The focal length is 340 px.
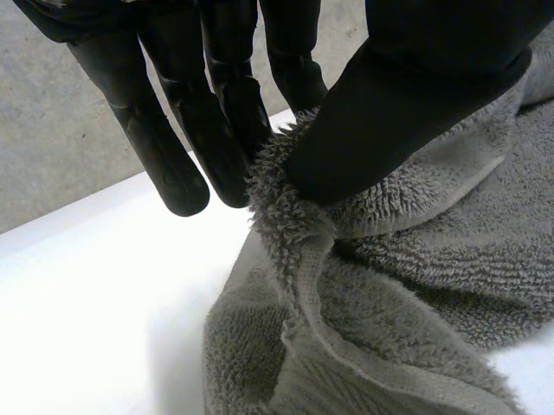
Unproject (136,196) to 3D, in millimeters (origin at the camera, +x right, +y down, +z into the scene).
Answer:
(-217, -21, 521)

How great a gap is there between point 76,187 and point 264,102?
0.408 m

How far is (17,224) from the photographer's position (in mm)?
580

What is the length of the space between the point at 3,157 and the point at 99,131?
0.151 m

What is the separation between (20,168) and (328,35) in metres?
0.670

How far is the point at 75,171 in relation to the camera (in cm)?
60.1

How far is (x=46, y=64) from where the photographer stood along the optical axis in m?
0.541

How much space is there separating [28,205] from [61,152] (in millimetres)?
106

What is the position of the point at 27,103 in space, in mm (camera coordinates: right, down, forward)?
(-404, -173, 542)

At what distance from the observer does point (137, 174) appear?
65.0cm

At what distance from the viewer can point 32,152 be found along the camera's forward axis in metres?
0.563

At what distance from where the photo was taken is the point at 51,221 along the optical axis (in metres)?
0.542

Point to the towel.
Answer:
[415,260]

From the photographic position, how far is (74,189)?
60.8cm

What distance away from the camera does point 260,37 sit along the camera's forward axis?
2.286 ft
